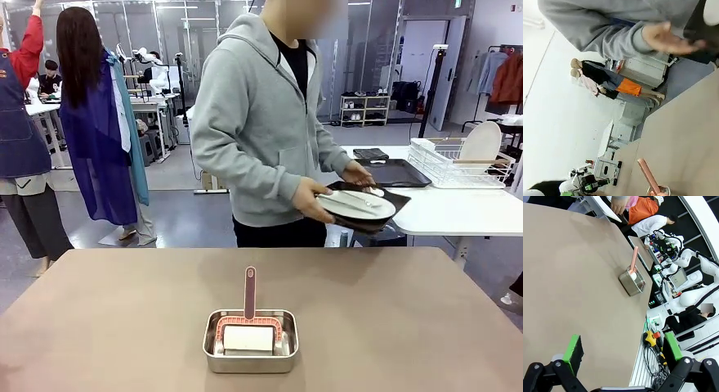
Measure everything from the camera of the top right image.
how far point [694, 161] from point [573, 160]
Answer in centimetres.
440.6 centimetres
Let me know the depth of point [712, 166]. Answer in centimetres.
57.0 centimetres
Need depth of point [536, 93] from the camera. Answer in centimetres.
490.0 centimetres
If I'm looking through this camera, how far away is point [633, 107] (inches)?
207.8 inches
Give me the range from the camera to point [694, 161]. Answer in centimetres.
67.2 centimetres
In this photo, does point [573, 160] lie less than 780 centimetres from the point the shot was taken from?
yes
